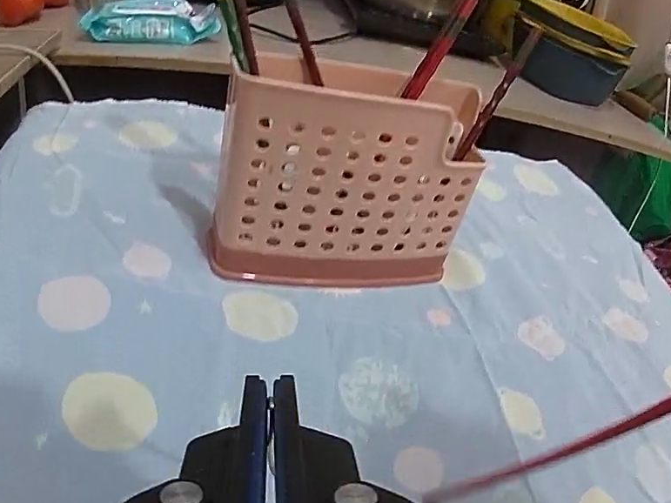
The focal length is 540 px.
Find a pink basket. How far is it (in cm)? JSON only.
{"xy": [338, 186], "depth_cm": 34.1}
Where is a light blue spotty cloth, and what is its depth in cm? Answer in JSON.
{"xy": [68, 339], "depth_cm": 30.9}
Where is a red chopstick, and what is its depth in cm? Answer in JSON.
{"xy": [454, 492], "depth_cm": 26.5}
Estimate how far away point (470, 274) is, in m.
0.421
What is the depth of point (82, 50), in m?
0.667
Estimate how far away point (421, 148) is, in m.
0.332
